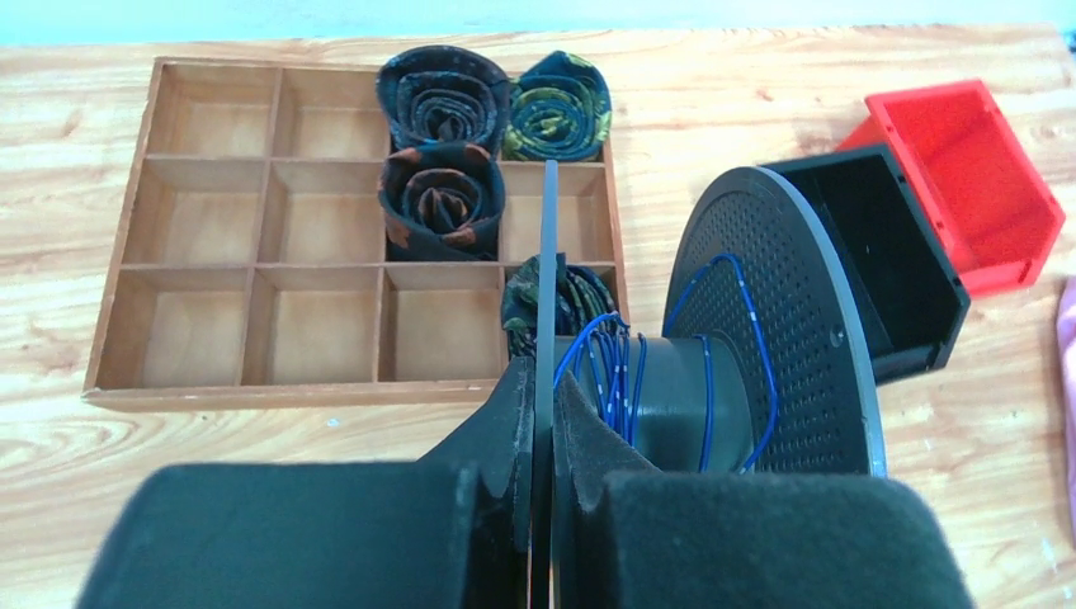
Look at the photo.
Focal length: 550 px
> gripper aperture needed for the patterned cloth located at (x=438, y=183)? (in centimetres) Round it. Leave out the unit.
8
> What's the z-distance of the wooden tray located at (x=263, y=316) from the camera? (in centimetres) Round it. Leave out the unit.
38
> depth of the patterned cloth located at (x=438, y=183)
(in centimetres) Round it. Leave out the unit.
40
